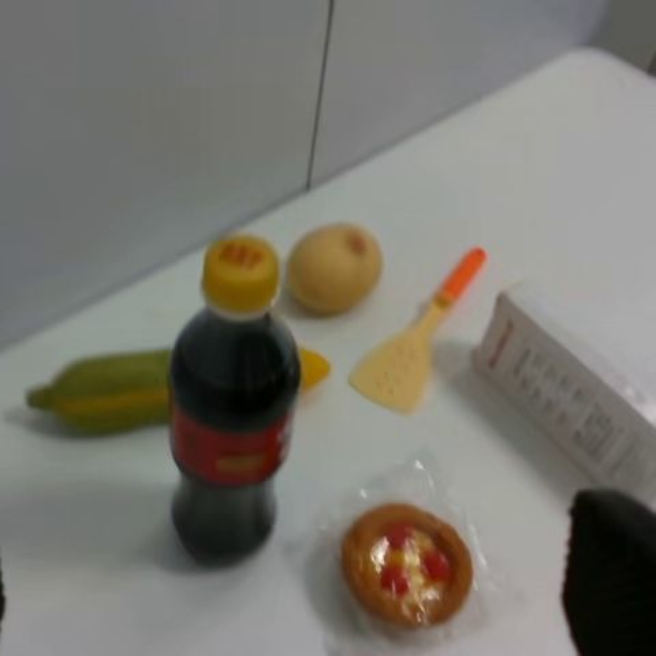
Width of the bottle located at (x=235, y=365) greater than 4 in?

No

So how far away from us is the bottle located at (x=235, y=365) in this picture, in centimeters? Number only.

34.1

